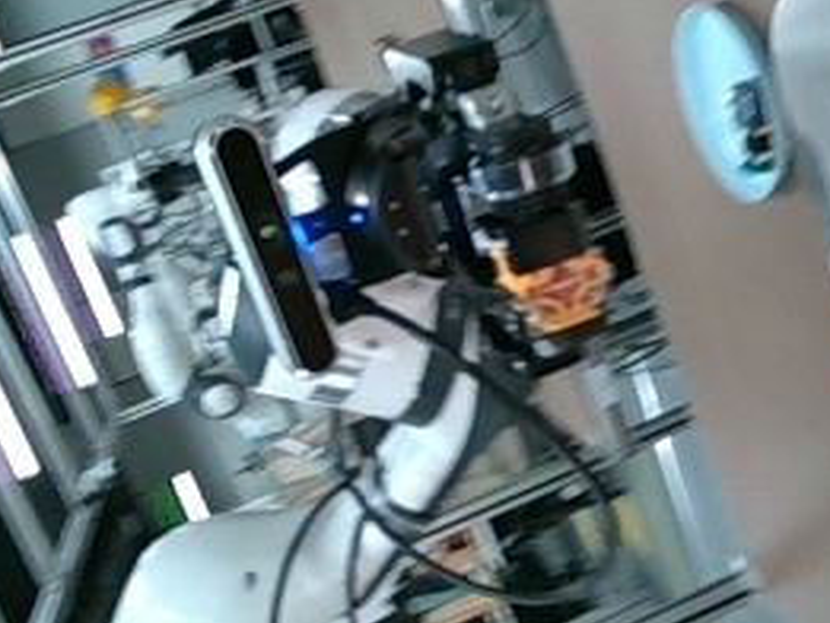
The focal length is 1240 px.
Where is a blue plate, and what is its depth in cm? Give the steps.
Pixel: (736, 122)
Endpoints: (707, 5), (753, 200)
Apparent size = √((753 - 707)² + (200 - 5)²) = 200 px
True size ≈ 18.0 cm
Distance from the camera = focal length × true size / apparent size = 1240 × 18.0 / 200 = 111.6 cm
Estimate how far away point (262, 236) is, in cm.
46.1
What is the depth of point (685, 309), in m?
1.525
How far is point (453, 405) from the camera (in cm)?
53.6
